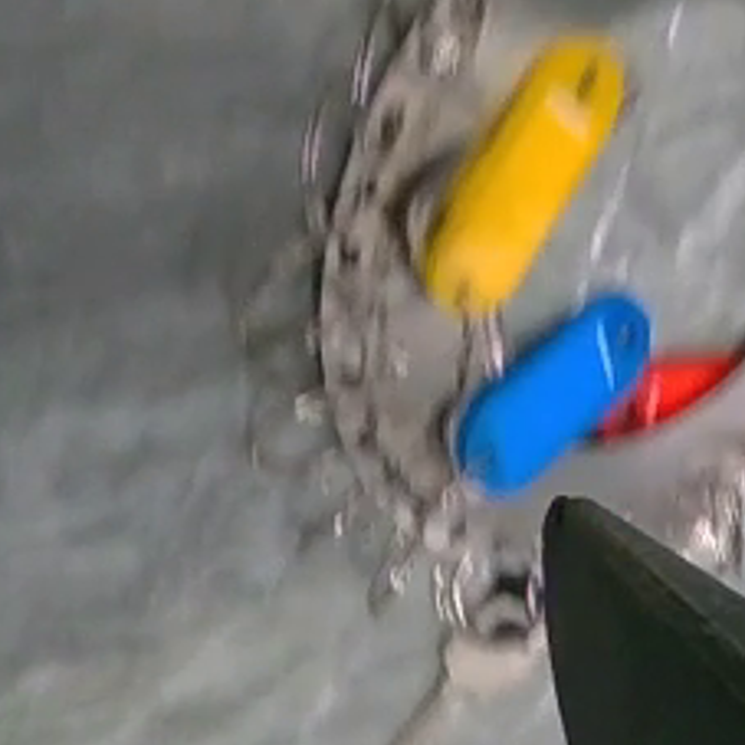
> Keeping the camera still, which direction would the yellow-headed key @ <507, 201> have to move to be centred left-to-right in the image? Answer left or right.
left
> From what you can see on screen, is the yellow-headed key @ <507, 201> up or down from the silver key @ <484, 664>?
up
